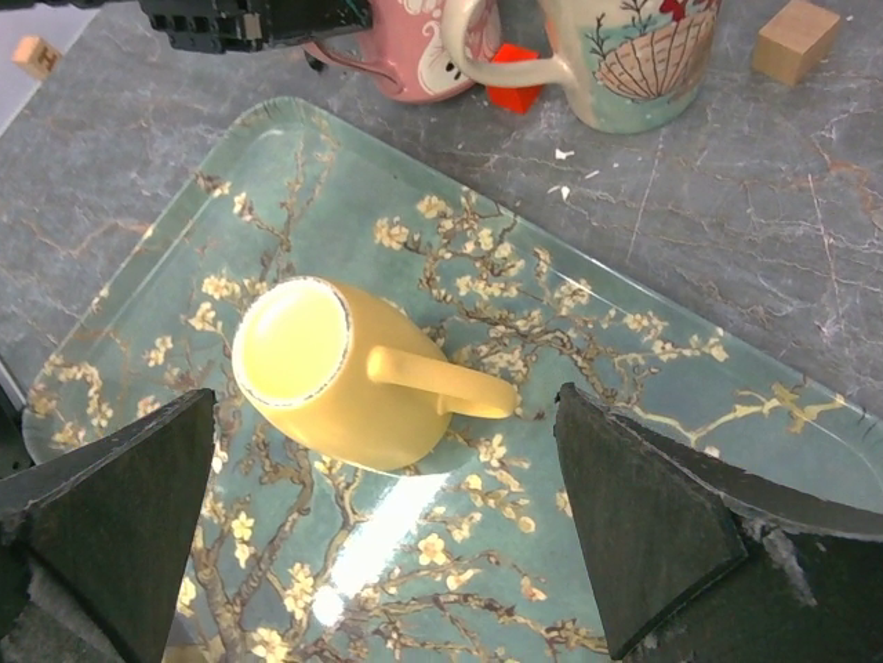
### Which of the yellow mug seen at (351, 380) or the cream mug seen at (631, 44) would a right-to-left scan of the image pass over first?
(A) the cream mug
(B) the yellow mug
(A) the cream mug

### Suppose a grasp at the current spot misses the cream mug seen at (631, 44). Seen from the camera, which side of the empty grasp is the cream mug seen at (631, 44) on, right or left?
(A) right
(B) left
(A) right

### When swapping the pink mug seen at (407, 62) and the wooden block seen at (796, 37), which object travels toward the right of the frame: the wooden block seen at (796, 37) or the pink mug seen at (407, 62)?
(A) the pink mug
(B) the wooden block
(A) the pink mug

